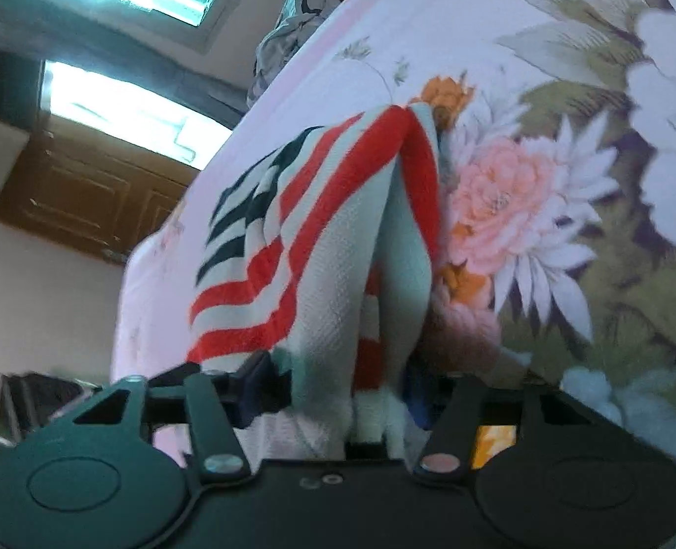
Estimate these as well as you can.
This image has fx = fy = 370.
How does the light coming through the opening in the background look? Very bright and overexposed
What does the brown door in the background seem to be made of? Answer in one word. Wood
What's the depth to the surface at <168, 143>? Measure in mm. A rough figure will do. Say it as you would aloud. Three thousand seven hundred seventeen millimetres
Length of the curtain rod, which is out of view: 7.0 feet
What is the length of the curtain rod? The curtain rod is 7.0 feet long.
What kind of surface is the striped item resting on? It is on a bed covered with a floral-patterned sheet.
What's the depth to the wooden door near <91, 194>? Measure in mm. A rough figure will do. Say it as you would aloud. Two thousand seventy-eight millimetres
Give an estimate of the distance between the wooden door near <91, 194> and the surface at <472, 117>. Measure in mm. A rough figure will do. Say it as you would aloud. Two thousand six hundred fifty-nine millimetres
